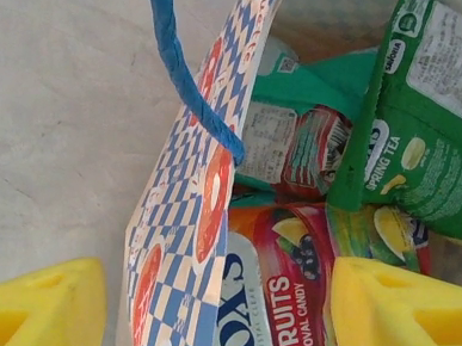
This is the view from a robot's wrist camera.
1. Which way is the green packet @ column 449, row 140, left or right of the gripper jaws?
right
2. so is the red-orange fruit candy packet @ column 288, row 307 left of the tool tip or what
no
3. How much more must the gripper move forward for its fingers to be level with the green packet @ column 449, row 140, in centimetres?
15.3
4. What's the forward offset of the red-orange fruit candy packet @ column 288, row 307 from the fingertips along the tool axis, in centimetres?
11.0
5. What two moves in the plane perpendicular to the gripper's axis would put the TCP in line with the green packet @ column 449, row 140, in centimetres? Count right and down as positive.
12.8, 5.7
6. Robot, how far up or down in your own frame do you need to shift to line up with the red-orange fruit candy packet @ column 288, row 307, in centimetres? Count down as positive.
13.6
